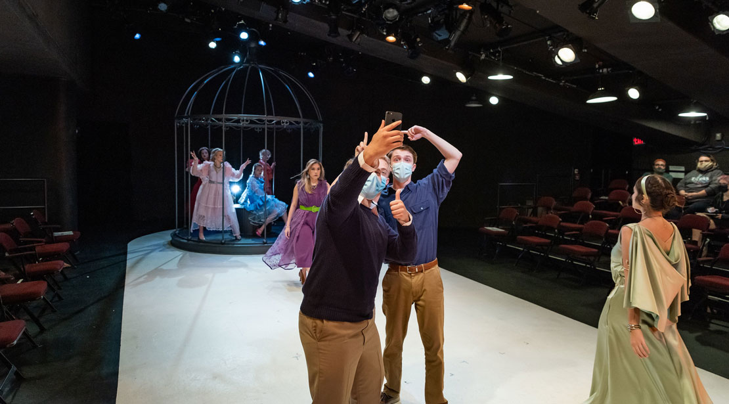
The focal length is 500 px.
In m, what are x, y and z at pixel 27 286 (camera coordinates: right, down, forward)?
(-2.82, 0.70, 4.22)

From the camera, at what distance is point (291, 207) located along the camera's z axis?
6.18 meters

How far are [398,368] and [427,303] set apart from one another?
1.55ft

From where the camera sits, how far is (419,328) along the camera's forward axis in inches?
119

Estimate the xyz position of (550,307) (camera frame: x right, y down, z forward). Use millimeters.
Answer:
(2147, 1216, 5832)

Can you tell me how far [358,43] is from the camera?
892cm

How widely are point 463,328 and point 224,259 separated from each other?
4424 millimetres

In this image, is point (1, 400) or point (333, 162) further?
point (333, 162)

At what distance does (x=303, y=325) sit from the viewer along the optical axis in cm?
208

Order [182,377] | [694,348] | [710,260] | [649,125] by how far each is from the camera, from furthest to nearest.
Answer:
[649,125] > [710,260] > [694,348] > [182,377]

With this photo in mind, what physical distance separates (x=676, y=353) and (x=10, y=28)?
642 centimetres

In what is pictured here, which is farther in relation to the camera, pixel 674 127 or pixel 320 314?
pixel 674 127

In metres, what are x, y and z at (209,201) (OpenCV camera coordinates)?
(-2.79, -0.01, 9.05)

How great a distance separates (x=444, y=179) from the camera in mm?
3186

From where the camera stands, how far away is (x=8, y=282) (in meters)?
5.16

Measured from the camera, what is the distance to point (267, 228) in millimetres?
10047

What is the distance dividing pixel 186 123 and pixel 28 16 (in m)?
5.13

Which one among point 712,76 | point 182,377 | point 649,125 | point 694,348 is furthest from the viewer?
point 649,125

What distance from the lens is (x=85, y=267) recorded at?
23.4ft

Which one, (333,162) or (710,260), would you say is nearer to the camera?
(710,260)

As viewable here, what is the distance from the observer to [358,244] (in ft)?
6.68

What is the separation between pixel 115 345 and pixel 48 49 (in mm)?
4172

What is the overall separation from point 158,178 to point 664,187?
37.6 feet
